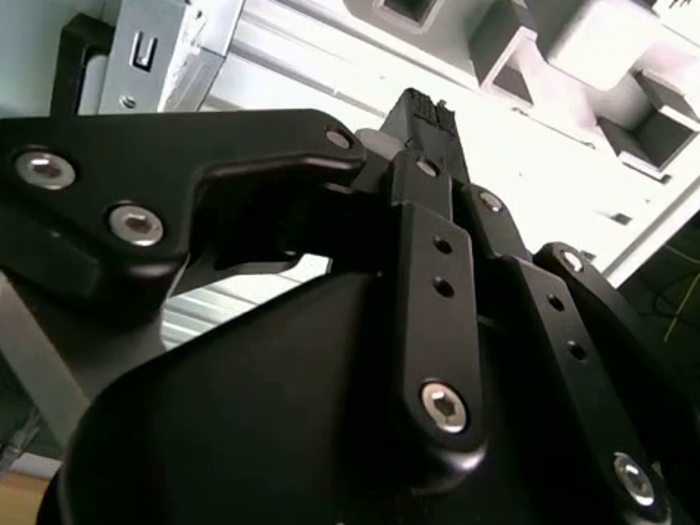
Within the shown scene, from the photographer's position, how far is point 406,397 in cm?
6.8

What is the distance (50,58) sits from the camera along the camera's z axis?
18.0 cm

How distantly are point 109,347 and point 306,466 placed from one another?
0.099 ft

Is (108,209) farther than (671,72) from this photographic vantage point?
No

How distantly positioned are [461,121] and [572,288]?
261 mm

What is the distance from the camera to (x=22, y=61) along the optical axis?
0.181 meters

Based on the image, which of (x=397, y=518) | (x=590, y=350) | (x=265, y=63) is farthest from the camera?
(x=265, y=63)

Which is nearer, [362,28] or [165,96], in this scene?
[165,96]

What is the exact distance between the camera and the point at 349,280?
0.094 metres

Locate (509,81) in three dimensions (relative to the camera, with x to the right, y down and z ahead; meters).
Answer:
(0.088, -0.100, 0.314)

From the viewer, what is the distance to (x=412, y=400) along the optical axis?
68mm

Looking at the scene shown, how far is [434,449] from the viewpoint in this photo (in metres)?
0.065

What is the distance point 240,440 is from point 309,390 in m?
0.012

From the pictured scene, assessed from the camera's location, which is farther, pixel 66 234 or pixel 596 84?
pixel 596 84

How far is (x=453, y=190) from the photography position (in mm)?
136

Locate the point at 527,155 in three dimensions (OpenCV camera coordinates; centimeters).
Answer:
(11.7, -7.1, 37.7)

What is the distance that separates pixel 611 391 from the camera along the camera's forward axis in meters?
0.088

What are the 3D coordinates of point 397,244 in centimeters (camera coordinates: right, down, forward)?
(0.8, -0.3, 9.7)

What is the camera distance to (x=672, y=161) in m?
0.322

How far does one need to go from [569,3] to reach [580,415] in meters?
0.155

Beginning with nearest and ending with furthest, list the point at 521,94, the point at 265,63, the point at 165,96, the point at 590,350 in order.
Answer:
the point at 590,350 < the point at 165,96 < the point at 521,94 < the point at 265,63

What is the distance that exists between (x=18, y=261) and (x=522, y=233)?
0.385 m
